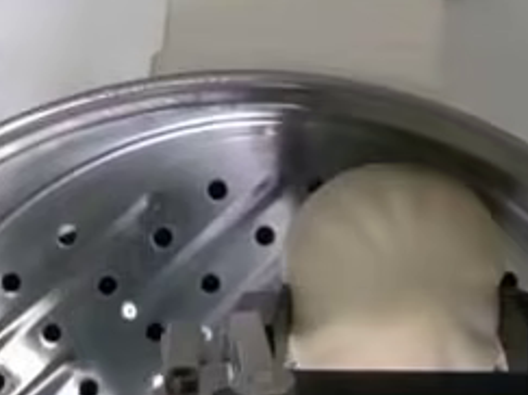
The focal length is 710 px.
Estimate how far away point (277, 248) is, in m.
0.249
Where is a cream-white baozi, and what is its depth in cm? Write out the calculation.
Position in the image: (394, 265)
Endpoints: (285, 266), (507, 266)
Apparent size = 507 - 285 = 222 px
Actual size ≈ 7.4 cm
Depth = focal length × actual size / apparent size = 710 × 7.4 / 222 = 23.7 cm
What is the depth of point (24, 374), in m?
0.239
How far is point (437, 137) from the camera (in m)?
0.182
